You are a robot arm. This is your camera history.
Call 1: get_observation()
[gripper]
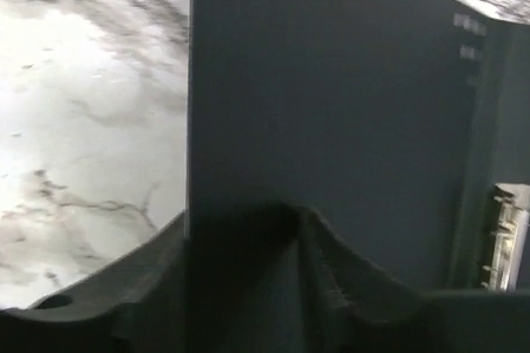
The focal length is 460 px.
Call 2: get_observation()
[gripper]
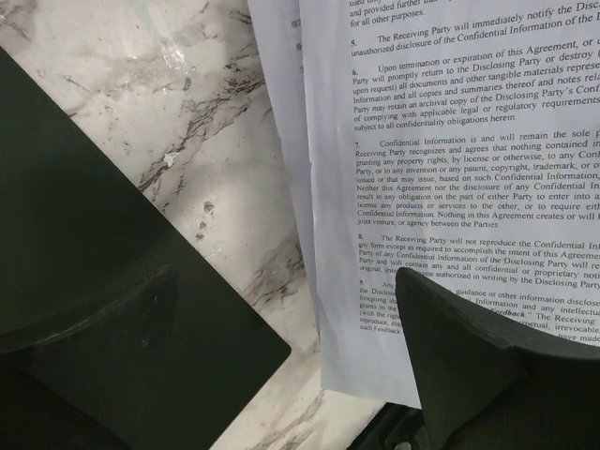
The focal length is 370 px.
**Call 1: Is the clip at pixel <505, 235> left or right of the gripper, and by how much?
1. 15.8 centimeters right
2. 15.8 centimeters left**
1

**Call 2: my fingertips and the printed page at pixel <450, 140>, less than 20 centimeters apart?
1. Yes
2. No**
1

